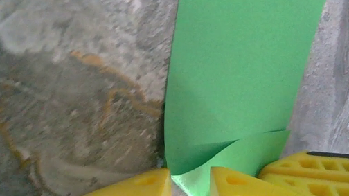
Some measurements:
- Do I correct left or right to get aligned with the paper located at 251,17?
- The answer is right.
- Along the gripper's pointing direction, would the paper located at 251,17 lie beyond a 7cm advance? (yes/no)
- no
